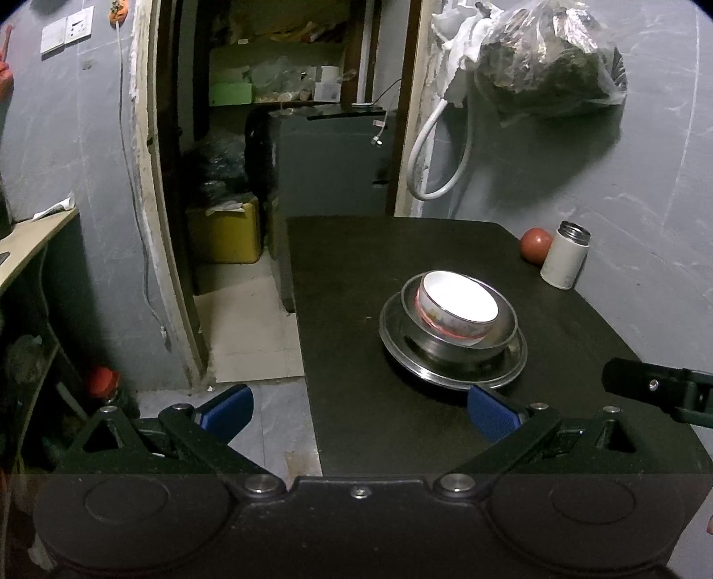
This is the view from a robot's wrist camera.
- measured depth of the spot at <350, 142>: 111.0 cm
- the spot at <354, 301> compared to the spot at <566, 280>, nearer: the spot at <354, 301>
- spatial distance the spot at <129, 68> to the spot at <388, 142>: 88.6 cm
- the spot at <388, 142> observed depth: 108.9 cm
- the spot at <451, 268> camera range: 52.7 cm
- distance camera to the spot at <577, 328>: 43.1 cm
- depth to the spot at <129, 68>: 49.8 cm
